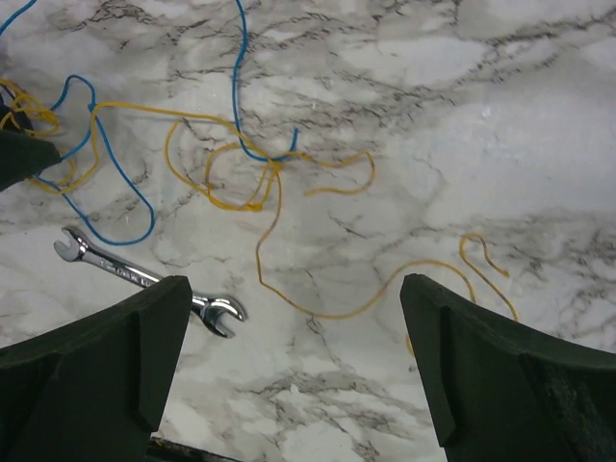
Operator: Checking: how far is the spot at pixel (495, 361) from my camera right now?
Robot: 7.6 cm
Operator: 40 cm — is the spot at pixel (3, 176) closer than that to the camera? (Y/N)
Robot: Y
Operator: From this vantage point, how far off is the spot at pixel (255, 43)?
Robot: 22.0 cm
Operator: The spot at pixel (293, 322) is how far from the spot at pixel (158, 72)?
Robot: 18.2 cm
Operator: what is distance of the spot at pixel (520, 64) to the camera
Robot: 19.5 cm
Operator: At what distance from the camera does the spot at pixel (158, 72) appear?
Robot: 23.5 cm
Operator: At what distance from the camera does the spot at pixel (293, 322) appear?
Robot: 25.2 cm
